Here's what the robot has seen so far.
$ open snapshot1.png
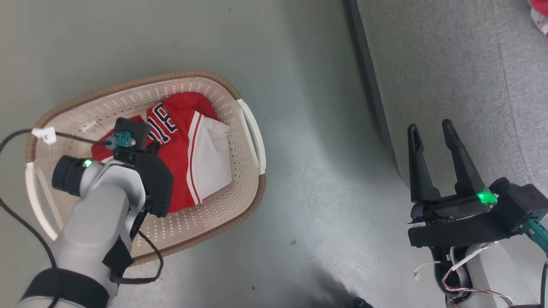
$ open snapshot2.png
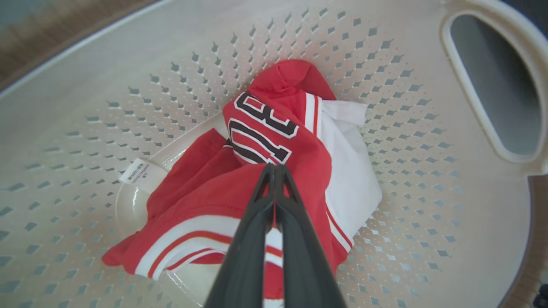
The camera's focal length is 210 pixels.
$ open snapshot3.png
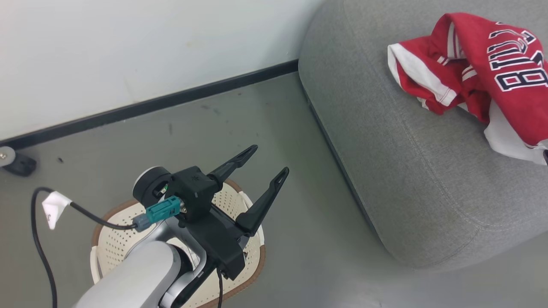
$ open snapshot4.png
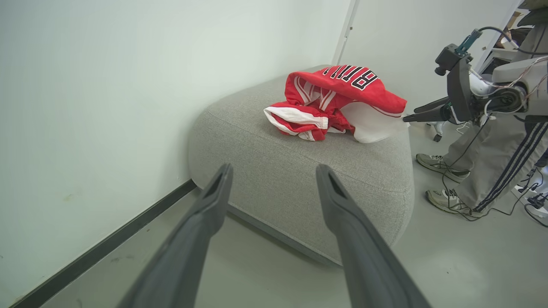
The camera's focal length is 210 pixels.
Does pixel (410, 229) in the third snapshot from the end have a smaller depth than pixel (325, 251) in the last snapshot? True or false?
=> True
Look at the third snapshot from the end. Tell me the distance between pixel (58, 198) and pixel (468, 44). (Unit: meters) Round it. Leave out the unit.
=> 0.29
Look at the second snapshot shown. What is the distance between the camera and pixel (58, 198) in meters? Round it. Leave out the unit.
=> 0.14
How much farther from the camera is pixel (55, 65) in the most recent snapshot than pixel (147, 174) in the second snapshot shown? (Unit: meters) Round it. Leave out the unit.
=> 0.07
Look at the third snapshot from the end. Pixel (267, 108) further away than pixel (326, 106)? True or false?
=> False
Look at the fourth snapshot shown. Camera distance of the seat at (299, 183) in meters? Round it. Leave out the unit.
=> 0.45
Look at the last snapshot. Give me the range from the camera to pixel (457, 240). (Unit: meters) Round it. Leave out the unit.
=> 0.78
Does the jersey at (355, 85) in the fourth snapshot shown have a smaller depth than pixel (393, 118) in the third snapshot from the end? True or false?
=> False
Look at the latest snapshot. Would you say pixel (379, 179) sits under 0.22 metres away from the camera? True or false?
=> False
